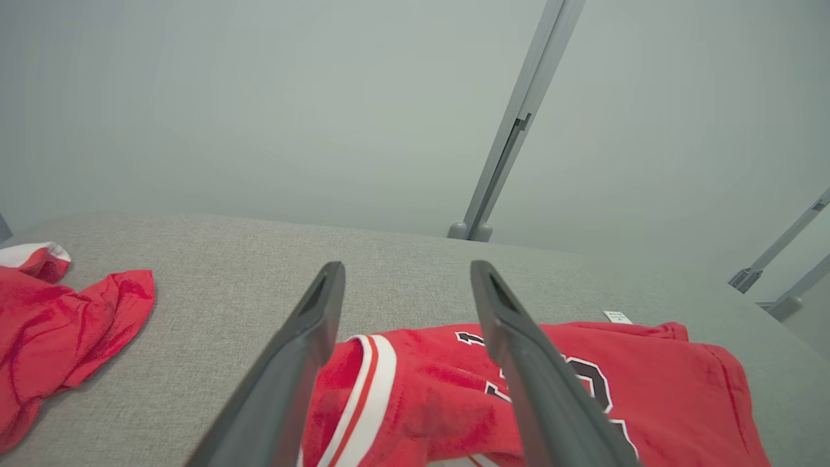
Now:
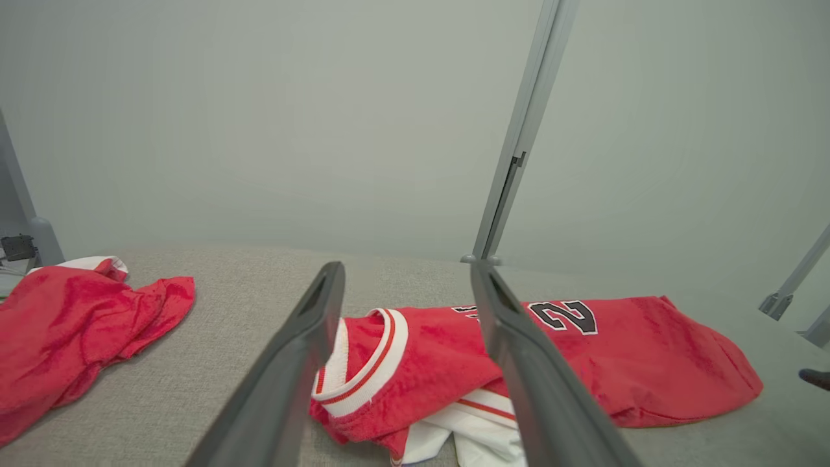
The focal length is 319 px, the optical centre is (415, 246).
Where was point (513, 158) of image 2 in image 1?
[517, 120]
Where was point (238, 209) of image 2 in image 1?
[204, 166]
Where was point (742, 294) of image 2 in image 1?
[718, 269]
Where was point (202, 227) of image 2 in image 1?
[163, 185]
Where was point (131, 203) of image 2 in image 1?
[76, 157]
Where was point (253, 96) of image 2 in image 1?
[216, 29]
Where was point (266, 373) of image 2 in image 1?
on the gripper
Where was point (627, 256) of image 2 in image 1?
[617, 229]
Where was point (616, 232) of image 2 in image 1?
[611, 205]
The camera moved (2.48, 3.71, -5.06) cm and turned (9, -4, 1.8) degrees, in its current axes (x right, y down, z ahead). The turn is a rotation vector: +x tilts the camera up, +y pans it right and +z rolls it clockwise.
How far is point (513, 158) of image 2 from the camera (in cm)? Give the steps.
Same point in image 1: (517, 120)
Lens distortion: small
Corrected for the turn = (517, 120) rotated by (-9, 4, -1.8) degrees = (533, 169)
Parallax in x = 533 − 513 = 20 px
Pixels from centre = 533 − 415 = 118 px
Depth = (focal length × move right − pixels from centre × move ahead) ÷ parallax = (319 × 2.48 − 118 × (-5.06)) ÷ 20 = (791.12 − (-597.08)) ÷ 20 = 1388.2 ÷ 20 = 69.4 cm
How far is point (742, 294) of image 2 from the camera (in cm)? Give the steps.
Same point in image 1: (718, 269)
Lens distortion: too large to triangulate
Depth ≈ 92.3 cm
